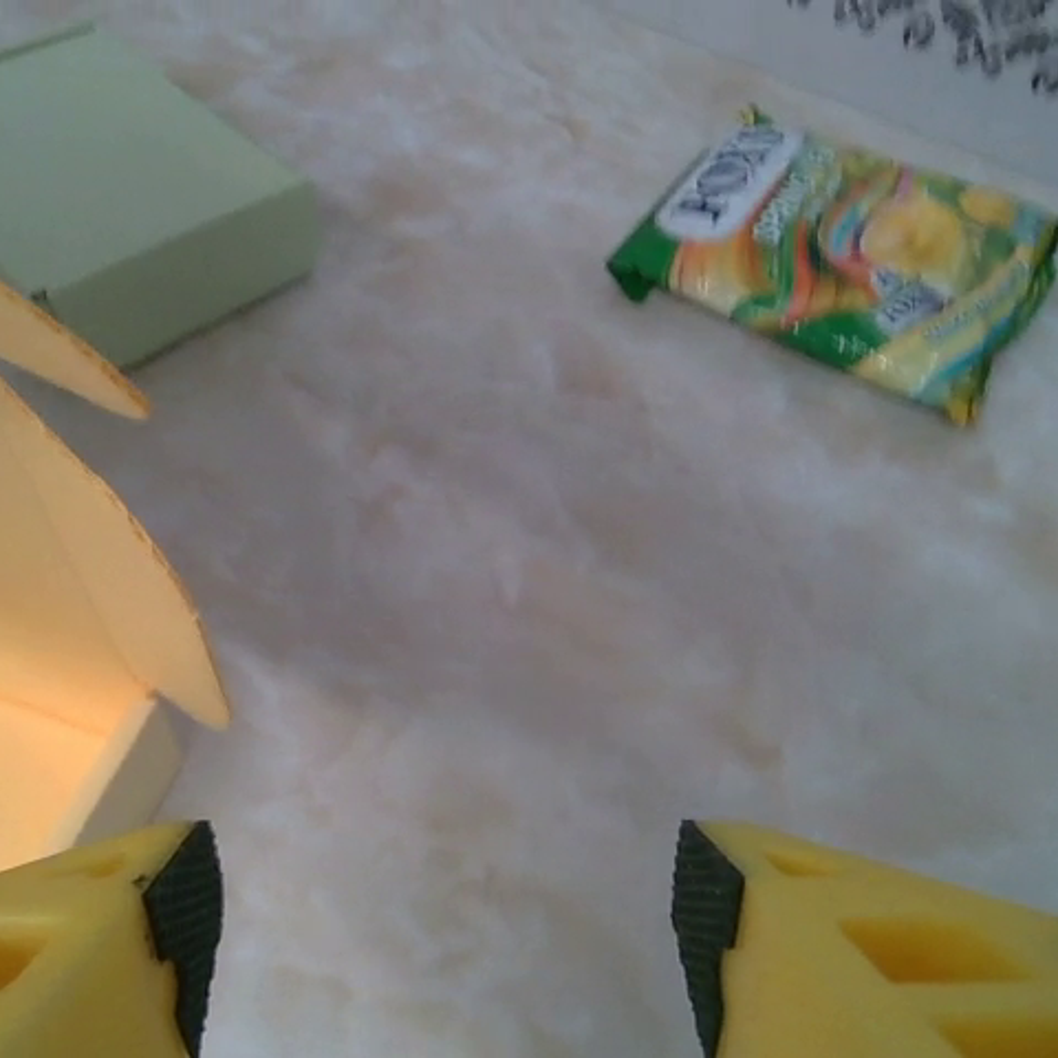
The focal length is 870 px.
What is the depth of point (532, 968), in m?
0.20
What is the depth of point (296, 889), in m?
0.21
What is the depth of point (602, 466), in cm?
29.3
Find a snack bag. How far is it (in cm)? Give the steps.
Location: (893, 270)
Edge pixels: (678, 185), (1028, 318)
Size in pixels = sqrt((1028 - 678)^2 + (318 - 185)^2) = 374 px
Real size ≈ 13.9 cm
Depth = focal length * real size / size in pixels = 870 * 13.9 / 374 = 32.3 cm
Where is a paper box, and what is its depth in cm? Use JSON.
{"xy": [40, 660], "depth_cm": 20.7}
